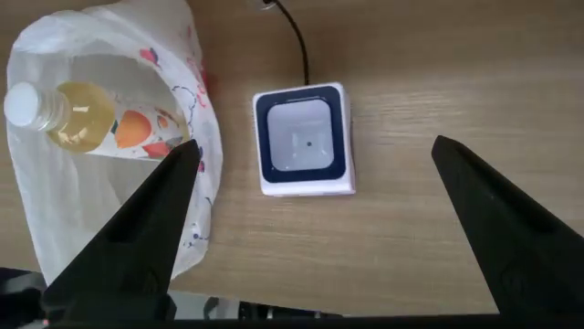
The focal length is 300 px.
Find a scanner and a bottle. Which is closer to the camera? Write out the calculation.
Scanner: at (304, 138), depth ≈ 29.7 cm
Bottle: at (87, 123), depth ≈ 26.6 cm
Depths: 26.6 < 29.7
Closer: bottle
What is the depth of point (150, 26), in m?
0.312
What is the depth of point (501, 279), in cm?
8.1
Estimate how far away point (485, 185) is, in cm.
8.9
